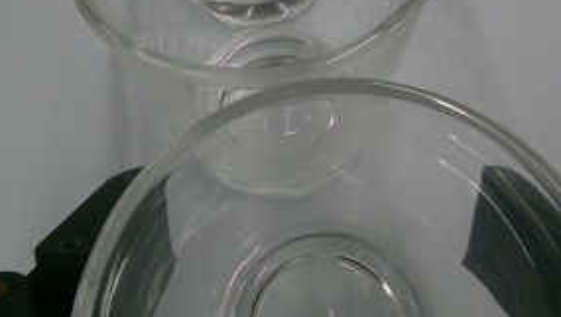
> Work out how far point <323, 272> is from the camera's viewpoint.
about 0.126 m
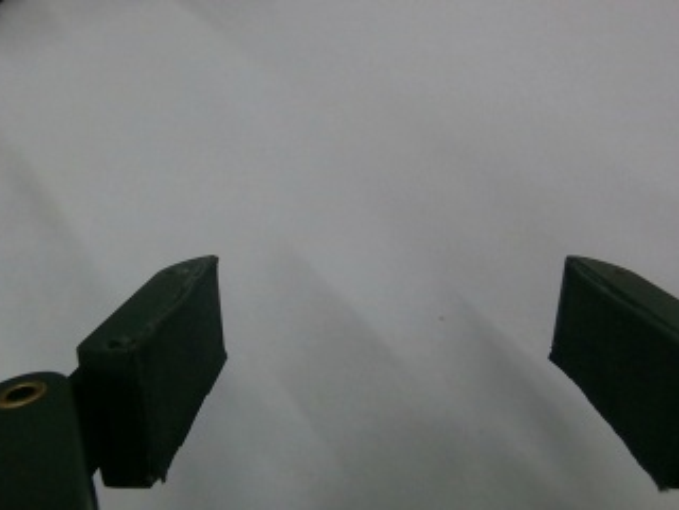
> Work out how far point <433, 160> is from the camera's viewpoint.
about 0.153 m
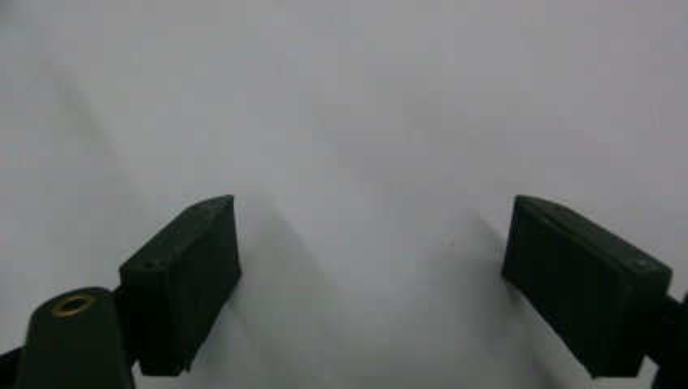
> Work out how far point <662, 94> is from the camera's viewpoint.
about 0.132 m
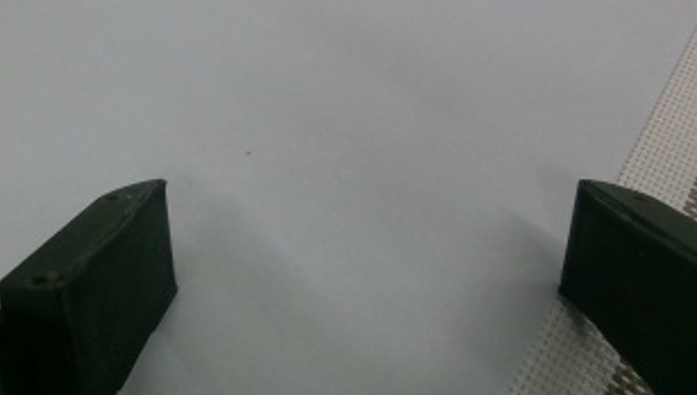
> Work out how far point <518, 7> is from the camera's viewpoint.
about 0.140 m
